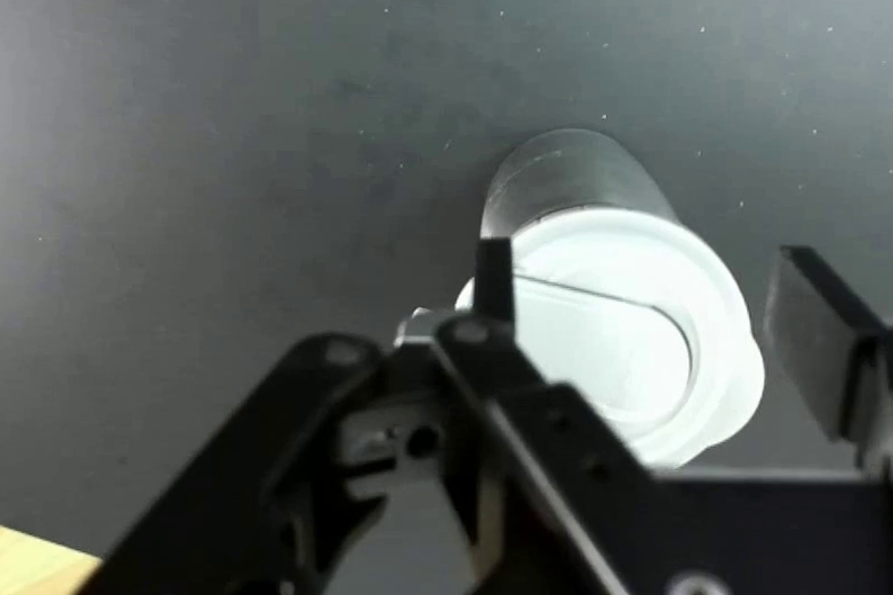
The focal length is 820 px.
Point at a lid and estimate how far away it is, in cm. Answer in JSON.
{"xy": [634, 326], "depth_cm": 24.3}
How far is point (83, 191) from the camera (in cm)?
49.5
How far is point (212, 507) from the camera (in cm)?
8.7
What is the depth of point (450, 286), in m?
0.50
